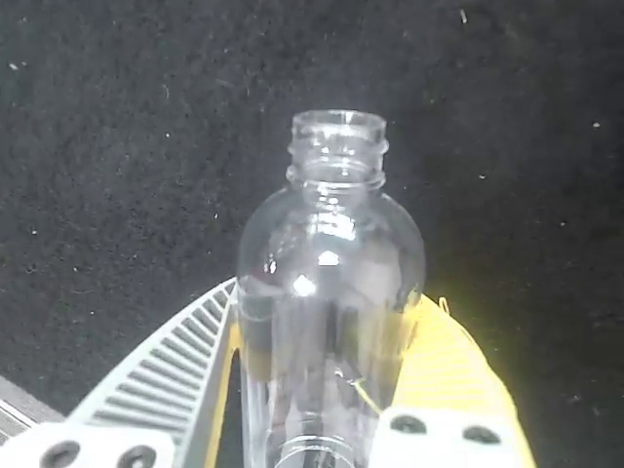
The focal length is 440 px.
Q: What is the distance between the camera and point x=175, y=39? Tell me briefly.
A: 12 centimetres or so.
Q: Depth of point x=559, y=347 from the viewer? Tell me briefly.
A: The camera is 13 centimetres from point x=559, y=347.
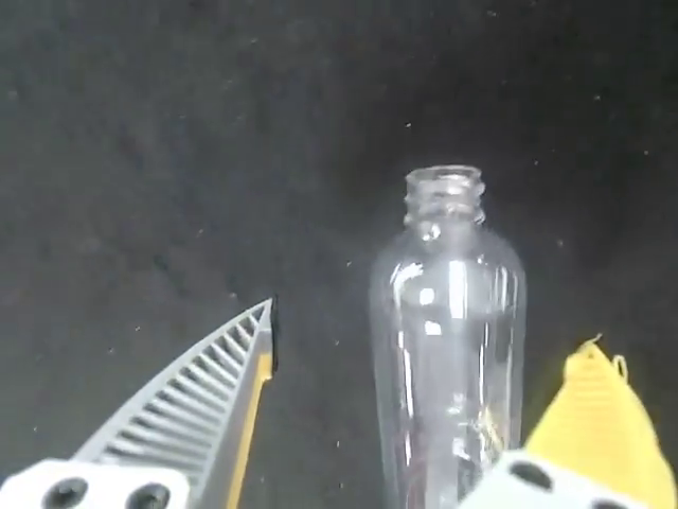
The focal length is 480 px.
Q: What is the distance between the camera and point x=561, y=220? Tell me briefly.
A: 14 centimetres or so.
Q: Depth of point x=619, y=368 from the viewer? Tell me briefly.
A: The camera is 15 centimetres from point x=619, y=368.
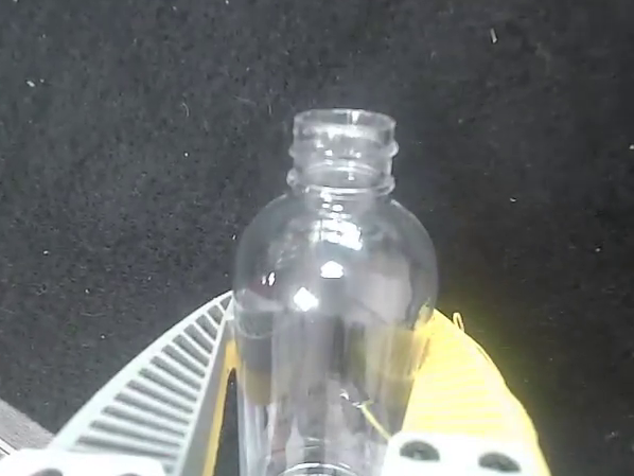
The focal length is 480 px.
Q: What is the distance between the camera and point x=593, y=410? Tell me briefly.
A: 14 centimetres or so.
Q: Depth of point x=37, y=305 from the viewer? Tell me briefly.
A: The camera is 16 centimetres from point x=37, y=305.
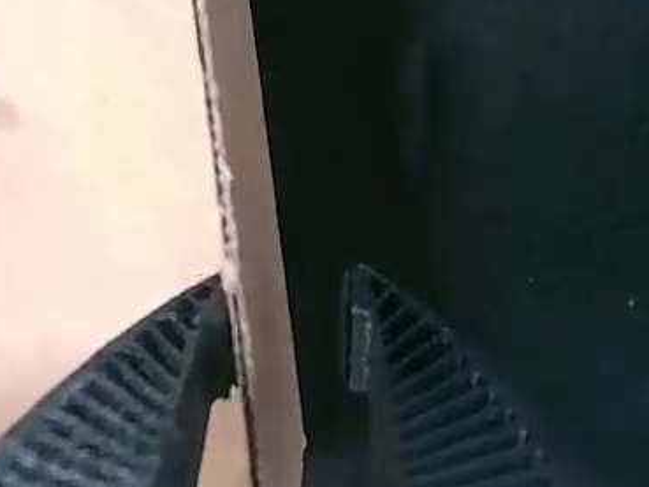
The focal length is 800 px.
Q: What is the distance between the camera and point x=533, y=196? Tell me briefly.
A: 15 centimetres or so.
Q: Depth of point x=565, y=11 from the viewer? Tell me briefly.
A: The camera is 14 centimetres from point x=565, y=11.
